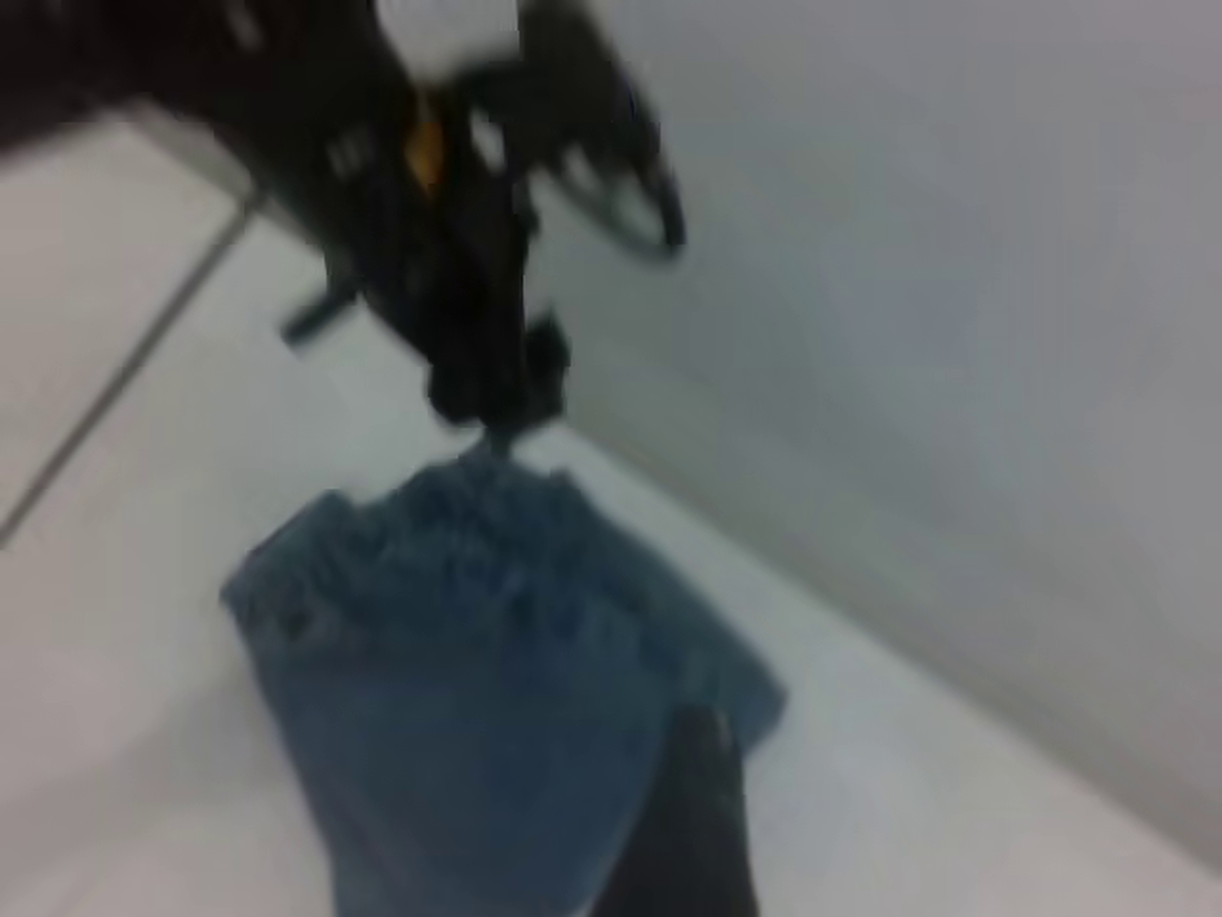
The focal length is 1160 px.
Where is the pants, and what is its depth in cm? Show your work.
Position in the image: (459, 709)
Endpoints: (317, 823), (626, 533)
Size in pixels = sqrt((626 - 317)^2 + (823 - 533)^2) = 424 px
Actual size ≈ 22.7 cm
Distance = focal length * actual size / size in pixels = 1160 * 22.7 / 424 = 62.1 cm
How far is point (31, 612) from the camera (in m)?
0.631
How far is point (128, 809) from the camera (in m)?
0.574
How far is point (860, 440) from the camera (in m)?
0.706
